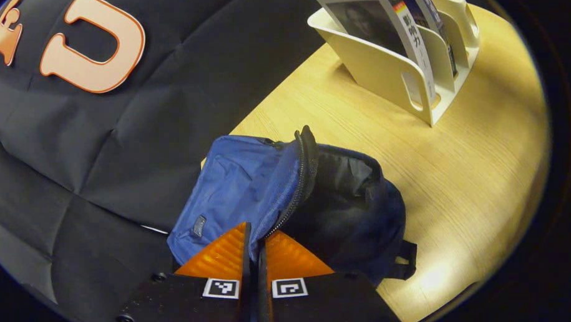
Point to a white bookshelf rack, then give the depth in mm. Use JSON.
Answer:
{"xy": [392, 75], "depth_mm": 241}

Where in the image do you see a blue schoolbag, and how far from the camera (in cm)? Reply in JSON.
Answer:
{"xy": [236, 187], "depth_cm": 35.3}

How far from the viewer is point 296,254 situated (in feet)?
0.335

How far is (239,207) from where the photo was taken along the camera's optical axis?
32.8cm

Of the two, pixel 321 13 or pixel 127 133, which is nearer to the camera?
pixel 321 13

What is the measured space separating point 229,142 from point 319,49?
460 millimetres

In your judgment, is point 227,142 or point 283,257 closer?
point 283,257

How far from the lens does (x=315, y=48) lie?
0.553m

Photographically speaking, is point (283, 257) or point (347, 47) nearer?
point (283, 257)

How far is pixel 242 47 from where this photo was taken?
45.2 centimetres

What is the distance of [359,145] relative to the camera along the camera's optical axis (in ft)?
1.155

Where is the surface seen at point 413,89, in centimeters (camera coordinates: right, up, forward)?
(21.3, 12.0, 25.4)

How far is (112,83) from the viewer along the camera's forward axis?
34.6cm

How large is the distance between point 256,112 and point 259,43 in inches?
9.71

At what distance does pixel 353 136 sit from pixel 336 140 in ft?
0.120

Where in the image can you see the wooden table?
(473, 175)

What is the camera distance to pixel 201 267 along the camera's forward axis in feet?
0.260

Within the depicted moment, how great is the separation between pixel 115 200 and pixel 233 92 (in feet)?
1.876

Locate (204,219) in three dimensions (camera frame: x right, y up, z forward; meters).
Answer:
(-0.146, -0.129, 0.338)

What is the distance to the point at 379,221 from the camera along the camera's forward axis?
219 millimetres
